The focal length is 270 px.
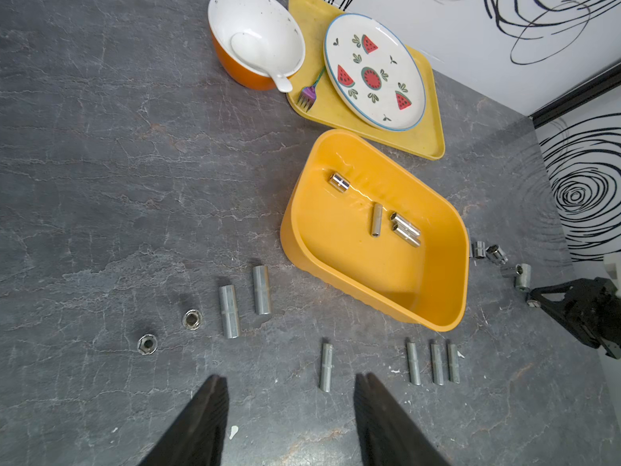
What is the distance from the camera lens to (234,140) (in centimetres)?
31.9

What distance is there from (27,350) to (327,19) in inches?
21.70

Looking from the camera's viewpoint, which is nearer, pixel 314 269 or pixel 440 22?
pixel 314 269

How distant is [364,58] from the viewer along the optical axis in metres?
0.46

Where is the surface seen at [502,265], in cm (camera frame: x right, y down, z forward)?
(34.5, 5.6, 51.1)

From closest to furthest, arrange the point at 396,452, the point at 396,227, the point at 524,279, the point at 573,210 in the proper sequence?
the point at 396,452 → the point at 396,227 → the point at 524,279 → the point at 573,210

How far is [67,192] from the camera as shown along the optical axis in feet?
0.74

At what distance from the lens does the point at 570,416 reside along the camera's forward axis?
489 mm

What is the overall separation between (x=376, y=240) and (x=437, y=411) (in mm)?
221

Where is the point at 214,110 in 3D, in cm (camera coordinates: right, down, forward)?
(-11.8, -13.9, 31.7)

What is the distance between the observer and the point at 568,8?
20.93 inches

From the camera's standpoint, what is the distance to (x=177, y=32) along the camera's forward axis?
0.32m

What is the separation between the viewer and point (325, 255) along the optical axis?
1.092 ft

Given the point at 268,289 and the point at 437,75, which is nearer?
the point at 268,289

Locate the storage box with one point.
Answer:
(323, 258)

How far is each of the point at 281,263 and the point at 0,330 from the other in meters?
0.24

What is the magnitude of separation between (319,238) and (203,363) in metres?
0.18

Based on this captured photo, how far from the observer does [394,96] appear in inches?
18.54
